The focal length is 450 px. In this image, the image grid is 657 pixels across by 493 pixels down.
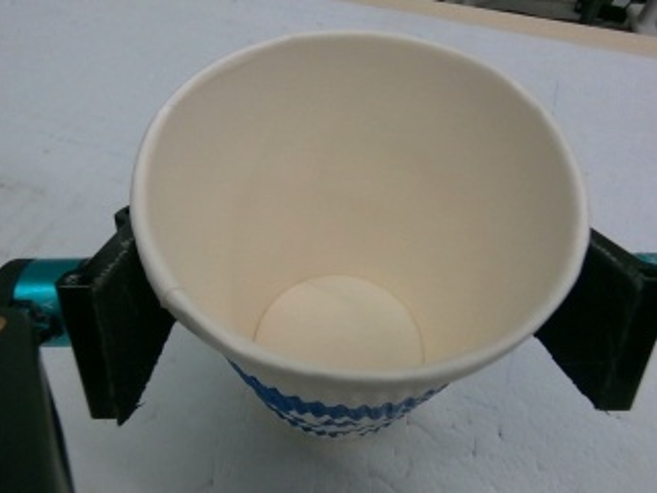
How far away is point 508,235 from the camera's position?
0.295ft

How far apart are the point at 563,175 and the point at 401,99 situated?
37 millimetres

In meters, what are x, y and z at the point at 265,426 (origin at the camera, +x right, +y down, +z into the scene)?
(-0.020, 0.056, 0.137)

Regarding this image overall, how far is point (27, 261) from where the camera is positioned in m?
0.081

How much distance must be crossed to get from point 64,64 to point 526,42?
294 millimetres

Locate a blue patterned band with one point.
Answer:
(337, 413)

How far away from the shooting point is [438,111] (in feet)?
0.316

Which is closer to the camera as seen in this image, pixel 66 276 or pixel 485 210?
pixel 66 276

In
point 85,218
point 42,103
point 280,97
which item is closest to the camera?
point 280,97

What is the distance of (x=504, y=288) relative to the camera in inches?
3.45

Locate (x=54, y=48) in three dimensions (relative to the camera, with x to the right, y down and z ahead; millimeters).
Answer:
(-182, -132, 285)

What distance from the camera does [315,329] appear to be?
133mm

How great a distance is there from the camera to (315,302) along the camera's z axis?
0.455 feet

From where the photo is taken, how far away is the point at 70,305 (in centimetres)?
6.8

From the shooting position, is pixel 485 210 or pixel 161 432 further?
pixel 161 432

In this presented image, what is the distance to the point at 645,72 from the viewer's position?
10.55 inches

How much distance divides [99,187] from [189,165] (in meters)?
0.145
